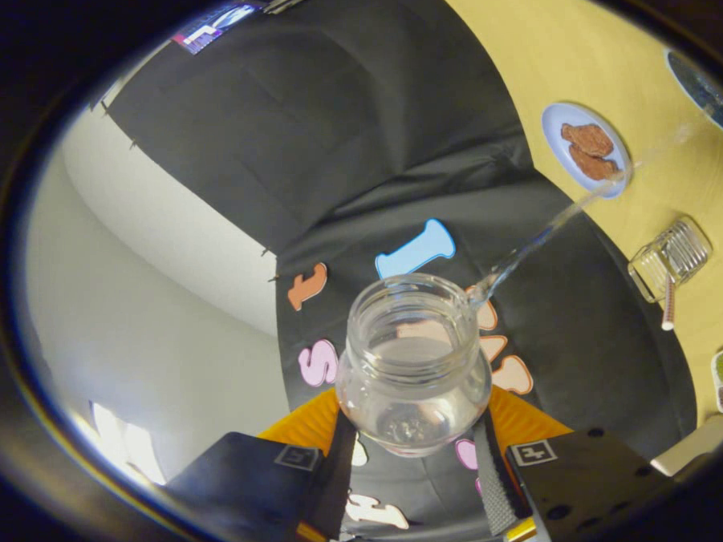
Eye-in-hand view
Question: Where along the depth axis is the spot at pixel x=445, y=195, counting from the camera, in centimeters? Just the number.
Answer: 90.5

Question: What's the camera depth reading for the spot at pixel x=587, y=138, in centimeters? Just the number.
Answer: 23.9

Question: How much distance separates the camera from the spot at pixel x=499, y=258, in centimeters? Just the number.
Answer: 66.7

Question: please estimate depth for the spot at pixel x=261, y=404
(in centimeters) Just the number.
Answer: 152.6

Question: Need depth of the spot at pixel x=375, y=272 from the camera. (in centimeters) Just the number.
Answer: 98.1

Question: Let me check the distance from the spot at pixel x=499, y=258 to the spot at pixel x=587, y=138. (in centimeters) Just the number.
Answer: 47.8

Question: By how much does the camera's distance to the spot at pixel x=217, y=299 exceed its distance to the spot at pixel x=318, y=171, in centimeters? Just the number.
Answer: 83.2

